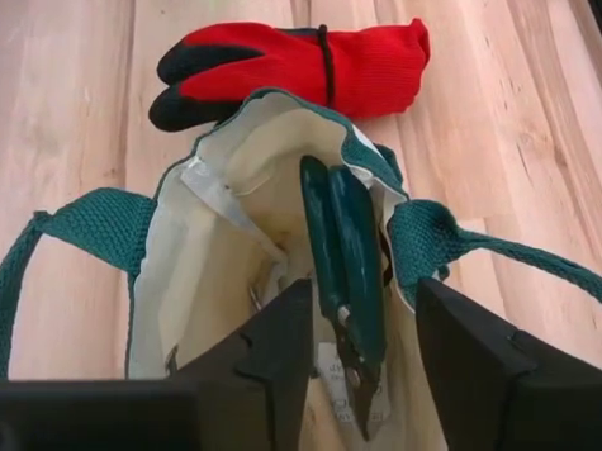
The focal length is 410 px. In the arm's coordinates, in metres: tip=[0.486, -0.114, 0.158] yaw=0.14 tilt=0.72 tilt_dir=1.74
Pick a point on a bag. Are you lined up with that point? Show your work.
Bag: pixel (205, 241)
Where the gripper would land if lowered vertically: (354, 336)
Error right in the picture ≈ -0.060 m
Error up in the picture ≈ 0.031 m
Picture right, in the arm's axes = (cos(yaw), sin(yaw)) = (cos(0.14), sin(0.14)) = (0.990, 0.140)
Picture up, in the arm's axes = (-sin(yaw), cos(yaw)) = (-0.140, 0.990)
Move = error right · picture right + error up · picture up = -0.060 · (0.990, 0.140) + 0.031 · (-0.140, 0.990) = (-0.064, 0.022) m
New position = tip + move = (0.486, -0.114) + (-0.064, 0.022) = (0.422, -0.092) m
Distance to move = √((-0.064)² + 0.022²) = 0.068 m
Lined up (within 0.02 m)? 0.068 ≥ 0.02, so no
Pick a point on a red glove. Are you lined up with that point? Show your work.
Red glove: pixel (351, 71)
Where the gripper would land if lowered vertically: (354, 336)
Error right in the picture ≈ 0.003 m
Error up in the picture ≈ 0.169 m
Picture right, in the arm's axes = (cos(yaw), sin(yaw)) = (cos(0.14), sin(0.14)) = (0.990, 0.140)
Picture up, in the arm's axes = (-sin(yaw), cos(yaw)) = (-0.140, 0.990)
Move = error right · picture right + error up · picture up = 0.003 · (0.990, 0.140) + 0.169 · (-0.140, 0.990) = (-0.021, 0.168) m
New position = tip + move = (0.486, -0.114) + (-0.021, 0.168) = (0.465, 0.054) m
Distance to move = √((-0.021)² + 0.168²) = 0.169 m
Lined up (within 0.02 m)? 0.169 ≥ 0.02, so no
